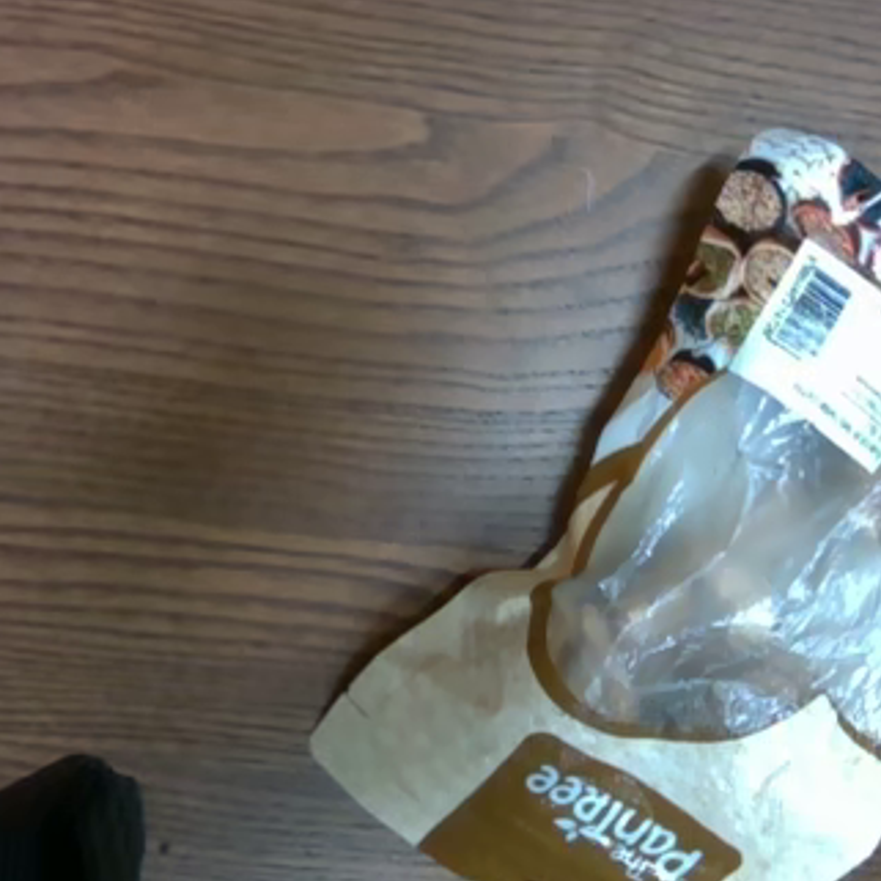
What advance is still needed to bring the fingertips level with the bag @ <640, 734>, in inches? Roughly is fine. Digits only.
4
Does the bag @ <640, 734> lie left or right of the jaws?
right
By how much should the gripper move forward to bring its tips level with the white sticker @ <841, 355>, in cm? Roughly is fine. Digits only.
14
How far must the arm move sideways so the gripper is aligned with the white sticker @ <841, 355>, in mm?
right by 70
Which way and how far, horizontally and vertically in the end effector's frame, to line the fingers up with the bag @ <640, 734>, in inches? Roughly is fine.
right by 1, then down by 3
